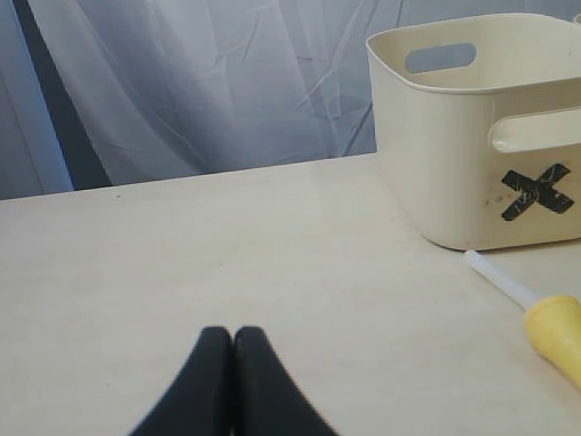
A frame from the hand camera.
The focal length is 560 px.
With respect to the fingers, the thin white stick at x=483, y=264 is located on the right.
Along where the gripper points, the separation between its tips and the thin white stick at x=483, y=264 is 306 mm.
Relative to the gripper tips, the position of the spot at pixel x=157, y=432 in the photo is lower.
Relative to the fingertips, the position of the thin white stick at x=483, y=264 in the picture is higher.
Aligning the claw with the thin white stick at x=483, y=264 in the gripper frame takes 200 mm to the right and 122 mm down.
